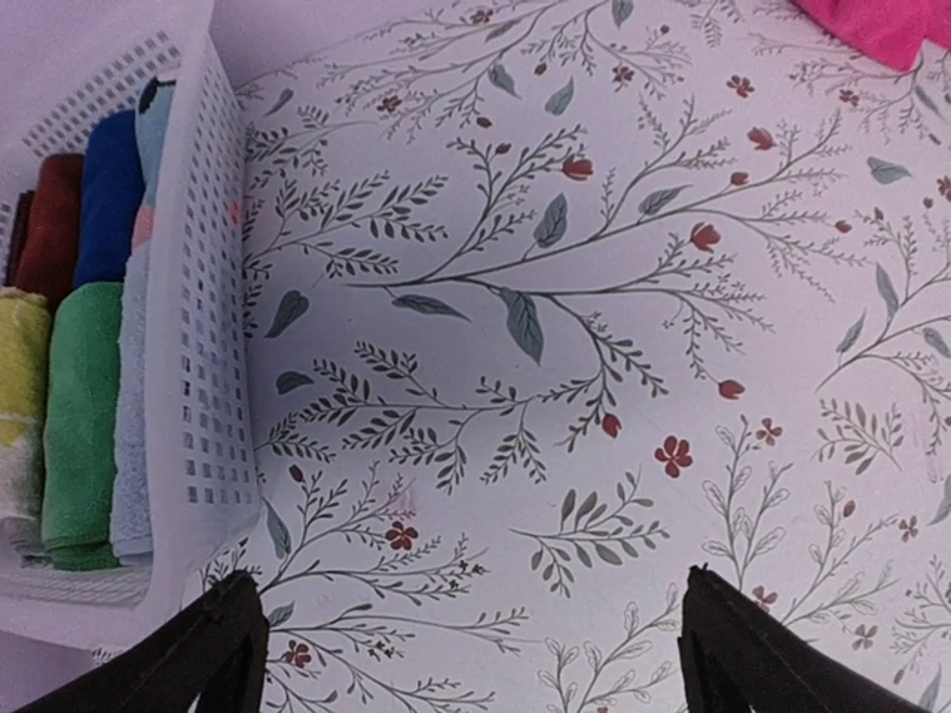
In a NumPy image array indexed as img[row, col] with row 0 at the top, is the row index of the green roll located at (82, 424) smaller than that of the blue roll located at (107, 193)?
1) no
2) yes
1
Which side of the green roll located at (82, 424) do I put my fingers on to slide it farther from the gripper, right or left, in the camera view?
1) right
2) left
1
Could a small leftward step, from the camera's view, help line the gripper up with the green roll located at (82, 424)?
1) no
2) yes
2
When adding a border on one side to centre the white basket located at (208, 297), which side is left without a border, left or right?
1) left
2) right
2
